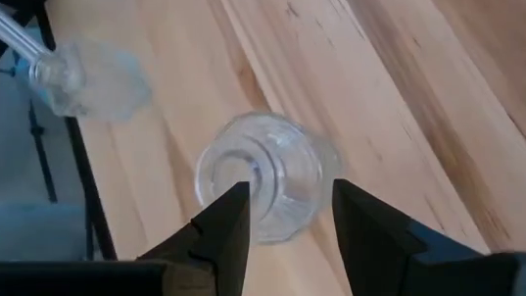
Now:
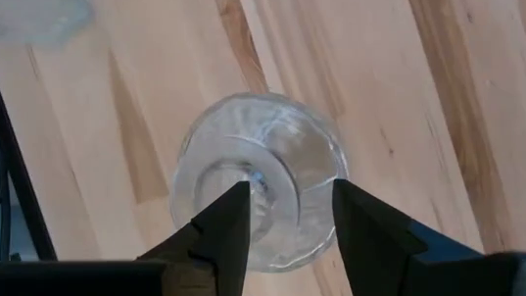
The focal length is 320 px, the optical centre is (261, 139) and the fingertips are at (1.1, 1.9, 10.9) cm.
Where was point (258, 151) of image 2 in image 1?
[259, 148]
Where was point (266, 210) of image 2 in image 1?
[264, 196]
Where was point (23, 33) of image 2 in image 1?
[105, 113]
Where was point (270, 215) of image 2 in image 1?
[267, 199]
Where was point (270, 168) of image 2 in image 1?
[268, 162]
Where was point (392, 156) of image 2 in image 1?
[381, 161]
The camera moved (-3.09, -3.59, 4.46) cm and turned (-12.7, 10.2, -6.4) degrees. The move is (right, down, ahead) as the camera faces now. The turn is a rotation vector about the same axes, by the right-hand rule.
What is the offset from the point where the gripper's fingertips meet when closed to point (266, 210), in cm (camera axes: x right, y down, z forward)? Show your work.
Same point in image 1: (264, 196)
Lens distortion: small
Corrected for the turn = (264, 196) rotated by (12.7, -10.2, 6.4) degrees = (204, 122)
Parallax in y = 122 - 210 = -88 px
Pixels from centre = 122 - 139 = -17 px
Depth = (focal length · move down - pixels from centre · move ahead) / parallax = (320 · (-3.59) - (-17) · 4.46) / (-88) = (-1148.8 - (-75.82)) / (-88) = -1072.98 / (-88) = 12.2 cm
Right of the camera = (x - centre x) · depth / focal length = (266 - 261) · 12.2 / 320 = 0.2 cm
Down from the camera = (y - centre y) · depth / focal length = (210 - 139) · 12.2 / 320 = 2.7 cm
From the fingertips = (right, down, depth) - fingertips = (0.2, 2.7, 12.2) - (1.1, 1.9, 10.9) = (-0.9, 0.8, 1.3) cm
If I closed now, would that point be between the fingertips? maybe
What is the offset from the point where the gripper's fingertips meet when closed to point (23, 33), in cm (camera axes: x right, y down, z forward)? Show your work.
Same point in image 1: (105, 113)
Lens distortion: small
Corrected for the turn = (105, 113) rotated by (12.7, -10.2, 6.4) degrees = (25, 7)
Parallax in y = 7 - 33 = -26 px
Pixels from centre = 7 - 139 = -132 px
Depth = (focal length · move down - pixels from centre · move ahead) / parallax = (320 · (-3.59) - (-132) · 4.46) / (-26) = (-1148.8 - (-588.72)) / (-26) = -560.08 / (-26) = 21.5 cm
Right of the camera ≈ -16.3 cm
Down from the camera ≈ -7.3 cm
From the fingertips = (right, down, depth) - fingertips = (-16.3, -7.3, 21.5) - (1.1, 1.9, 10.9) = (-17.4, -9.2, 10.6) cm
If I closed now, would that point be between the fingertips? no
